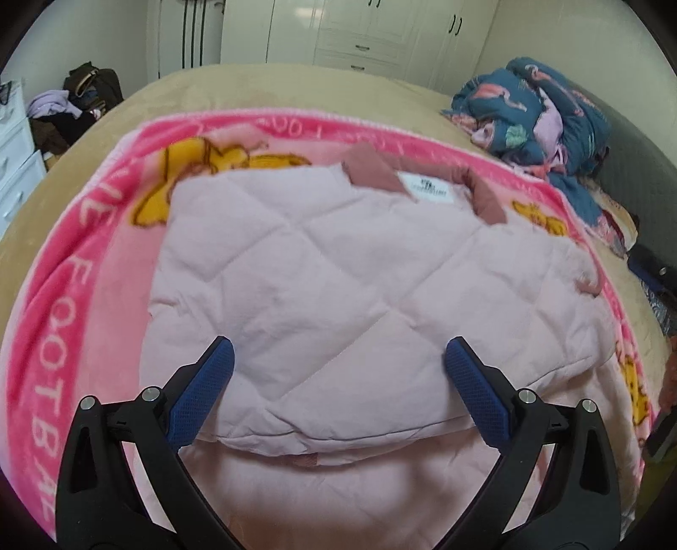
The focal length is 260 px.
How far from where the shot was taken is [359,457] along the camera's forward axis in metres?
0.110

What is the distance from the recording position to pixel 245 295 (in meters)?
0.121

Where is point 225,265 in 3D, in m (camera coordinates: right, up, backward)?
(-0.060, 0.002, -0.131)

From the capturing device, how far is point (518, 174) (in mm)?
552

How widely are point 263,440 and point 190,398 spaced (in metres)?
0.042

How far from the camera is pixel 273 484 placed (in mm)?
104

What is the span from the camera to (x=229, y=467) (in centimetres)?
10.2

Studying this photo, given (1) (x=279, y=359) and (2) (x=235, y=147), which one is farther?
(2) (x=235, y=147)

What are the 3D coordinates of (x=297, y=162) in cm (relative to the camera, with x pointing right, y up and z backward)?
(-5.6, 14.5, -33.0)

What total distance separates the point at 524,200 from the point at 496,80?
0.672 m

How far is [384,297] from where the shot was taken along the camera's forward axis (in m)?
0.128

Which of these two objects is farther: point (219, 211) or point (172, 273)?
point (219, 211)

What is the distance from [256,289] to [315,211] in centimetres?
6.6

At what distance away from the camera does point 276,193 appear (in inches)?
6.67

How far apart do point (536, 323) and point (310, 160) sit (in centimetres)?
32.5

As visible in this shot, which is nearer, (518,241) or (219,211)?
(219,211)

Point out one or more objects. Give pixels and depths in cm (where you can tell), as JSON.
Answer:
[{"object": "pink cartoon blanket", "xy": [64, 296]}, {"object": "pale pink quilted jacket", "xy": [339, 275], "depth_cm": 13.3}]

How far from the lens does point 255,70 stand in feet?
2.727
